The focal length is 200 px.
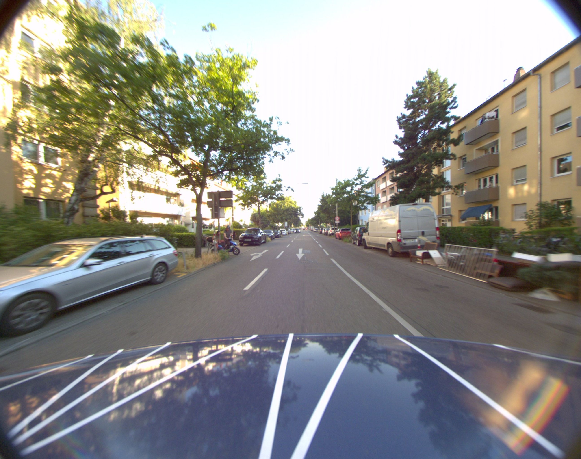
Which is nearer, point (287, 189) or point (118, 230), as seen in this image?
point (118, 230)

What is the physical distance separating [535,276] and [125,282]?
30.8ft

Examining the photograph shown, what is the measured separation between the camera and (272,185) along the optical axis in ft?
83.8

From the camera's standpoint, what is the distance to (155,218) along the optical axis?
22810mm

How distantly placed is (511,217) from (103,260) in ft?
81.6

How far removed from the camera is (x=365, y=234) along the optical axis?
14465 mm

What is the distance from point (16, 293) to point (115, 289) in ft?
5.30

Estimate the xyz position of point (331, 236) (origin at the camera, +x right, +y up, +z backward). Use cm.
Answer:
(702, -76, -3557)

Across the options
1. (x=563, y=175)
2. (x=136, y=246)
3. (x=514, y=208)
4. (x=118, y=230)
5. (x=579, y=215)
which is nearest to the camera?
(x=136, y=246)

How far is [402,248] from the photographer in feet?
32.1

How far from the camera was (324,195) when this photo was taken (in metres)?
34.7

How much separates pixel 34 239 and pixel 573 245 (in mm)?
18279

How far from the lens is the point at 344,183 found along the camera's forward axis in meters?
21.3

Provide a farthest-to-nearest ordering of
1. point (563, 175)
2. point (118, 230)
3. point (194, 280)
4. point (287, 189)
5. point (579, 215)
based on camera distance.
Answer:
point (287, 189) > point (563, 175) > point (579, 215) > point (118, 230) > point (194, 280)

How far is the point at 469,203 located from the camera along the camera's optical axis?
1881 centimetres

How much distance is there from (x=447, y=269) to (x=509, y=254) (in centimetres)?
428

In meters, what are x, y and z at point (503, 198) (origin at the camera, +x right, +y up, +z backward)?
(17.16, 2.67, -16.55)

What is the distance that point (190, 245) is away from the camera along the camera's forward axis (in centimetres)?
1816

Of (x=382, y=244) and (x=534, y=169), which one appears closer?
(x=382, y=244)

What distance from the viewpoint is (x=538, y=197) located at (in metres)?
14.0

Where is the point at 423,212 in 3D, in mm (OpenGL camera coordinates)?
(6385, 942, -9853)

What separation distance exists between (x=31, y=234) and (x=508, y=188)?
27.9 meters

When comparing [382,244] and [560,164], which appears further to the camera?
[560,164]
